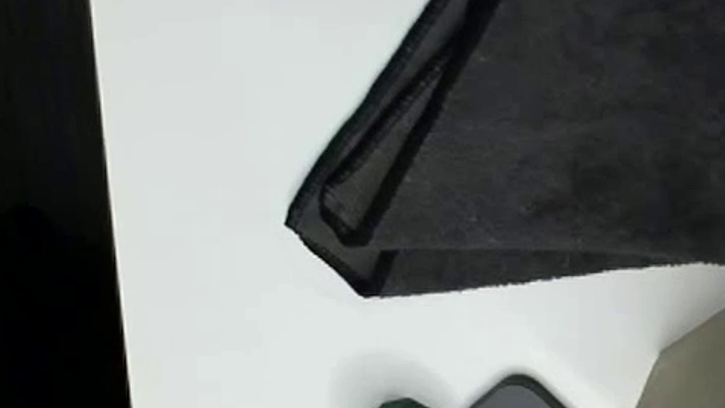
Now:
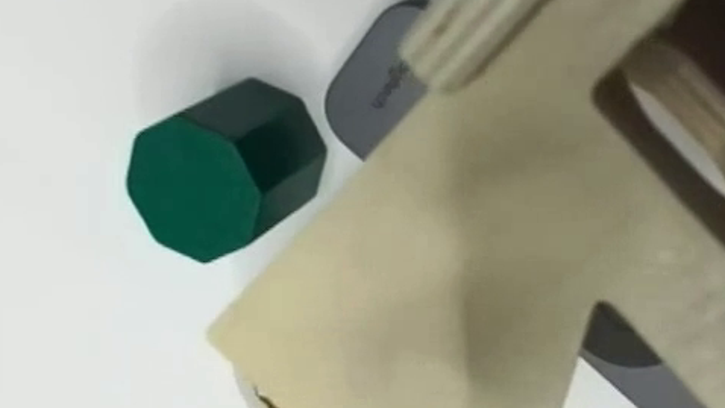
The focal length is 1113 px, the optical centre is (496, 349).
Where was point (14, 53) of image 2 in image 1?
[246, 360]
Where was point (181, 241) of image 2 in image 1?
out of view
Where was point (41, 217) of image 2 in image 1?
out of view
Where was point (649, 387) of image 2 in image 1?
out of view
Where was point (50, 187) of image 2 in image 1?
out of view
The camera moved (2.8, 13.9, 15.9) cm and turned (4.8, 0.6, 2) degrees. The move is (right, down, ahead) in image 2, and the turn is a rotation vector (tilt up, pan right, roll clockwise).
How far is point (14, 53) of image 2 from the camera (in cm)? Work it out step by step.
Match in image 1: (246, 360)
Lens distortion: small
Corrected for the turn = (246, 360) rotated by (-4.8, -0.6, -2) degrees = (235, 463)
Shift in y = 463 - 53 = 410 px
Pixels from centre = 463 - 349 = 114 px
Depth = (focal length * move down - pixels from centre * move ahead) / shift = (1113 * 13.9 - 114 * 15.9) / 410 = (15470.7 - 1812.6) / 410 = 13658.1 / 410 = 33.3 cm
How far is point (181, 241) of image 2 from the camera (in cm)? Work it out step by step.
Match in image 1: out of view, so can't triangulate
Estimated depth ~ 29.5 cm
